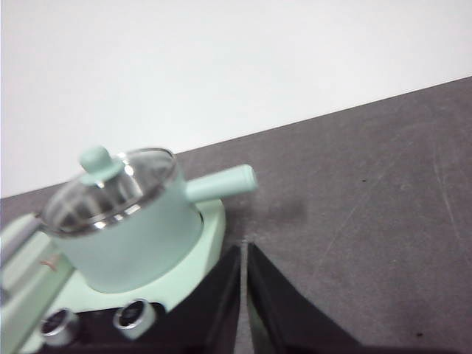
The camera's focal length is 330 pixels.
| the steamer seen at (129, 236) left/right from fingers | Left: 11 centimeters |
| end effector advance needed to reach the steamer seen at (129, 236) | 18 centimeters |
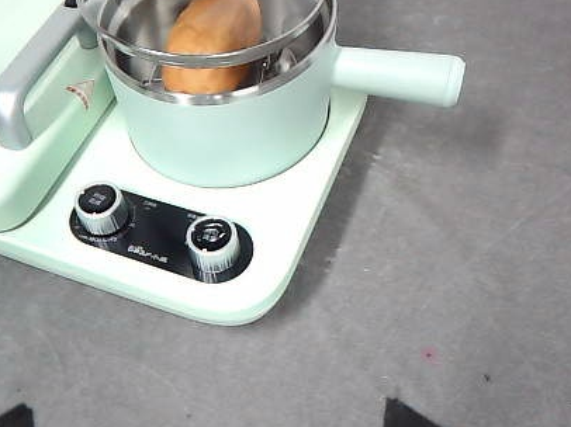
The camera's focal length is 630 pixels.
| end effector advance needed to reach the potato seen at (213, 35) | 34 centimeters |
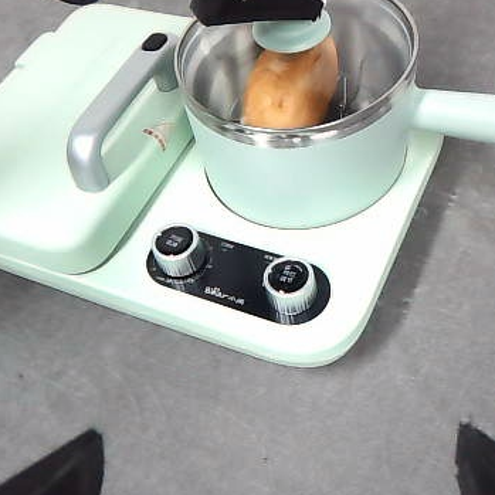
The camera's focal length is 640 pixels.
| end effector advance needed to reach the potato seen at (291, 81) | 34 centimeters |
